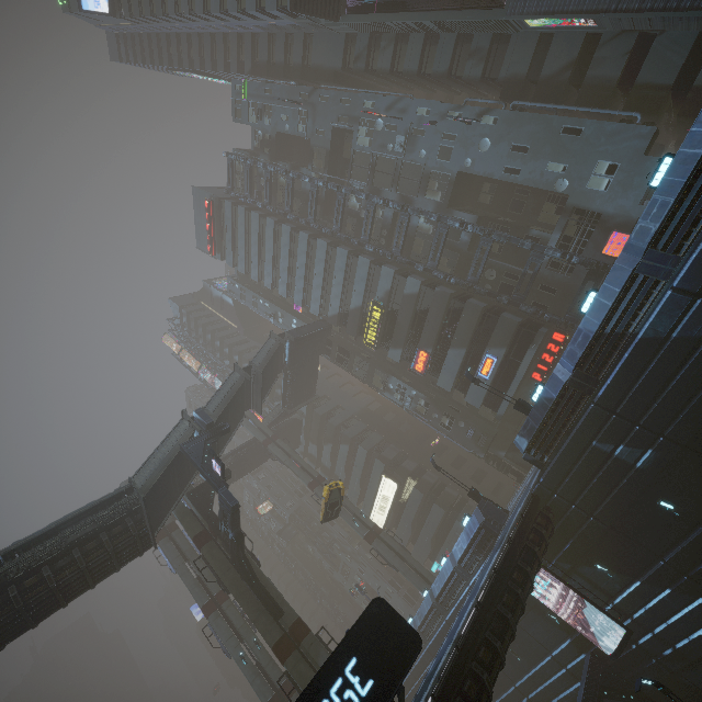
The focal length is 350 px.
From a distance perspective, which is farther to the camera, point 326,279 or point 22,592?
point 326,279

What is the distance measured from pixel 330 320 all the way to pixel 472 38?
27757 mm

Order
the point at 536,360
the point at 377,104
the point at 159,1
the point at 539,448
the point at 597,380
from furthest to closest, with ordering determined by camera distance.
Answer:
1. the point at 159,1
2. the point at 377,104
3. the point at 536,360
4. the point at 539,448
5. the point at 597,380

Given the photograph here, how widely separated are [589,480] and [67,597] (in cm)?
2829

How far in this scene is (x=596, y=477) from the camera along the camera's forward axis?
17938mm

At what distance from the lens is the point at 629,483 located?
17.0 meters

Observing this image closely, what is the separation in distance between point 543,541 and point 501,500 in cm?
2884

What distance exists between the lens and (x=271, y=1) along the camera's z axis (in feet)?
102

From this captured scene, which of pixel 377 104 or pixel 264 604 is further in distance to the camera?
pixel 377 104

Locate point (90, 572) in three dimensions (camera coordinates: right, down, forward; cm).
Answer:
(-1418, 1203, 1911)

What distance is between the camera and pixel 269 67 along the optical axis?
4156 centimetres

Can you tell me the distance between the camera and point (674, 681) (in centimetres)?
1877

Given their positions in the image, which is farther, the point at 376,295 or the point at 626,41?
the point at 376,295

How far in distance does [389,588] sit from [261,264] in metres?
56.1

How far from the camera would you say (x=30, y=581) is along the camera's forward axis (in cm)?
1742

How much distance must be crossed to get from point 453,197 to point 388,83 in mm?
17457

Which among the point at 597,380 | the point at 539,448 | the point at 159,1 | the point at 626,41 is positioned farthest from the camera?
the point at 159,1

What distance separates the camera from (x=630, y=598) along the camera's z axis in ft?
61.3

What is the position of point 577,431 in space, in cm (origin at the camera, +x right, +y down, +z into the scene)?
(1147, 408, 1778)

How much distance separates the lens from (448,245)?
106 feet

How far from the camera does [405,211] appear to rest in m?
31.8

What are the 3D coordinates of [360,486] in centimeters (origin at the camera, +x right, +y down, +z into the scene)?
(136, 1973, 5112)

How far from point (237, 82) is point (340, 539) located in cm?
7205
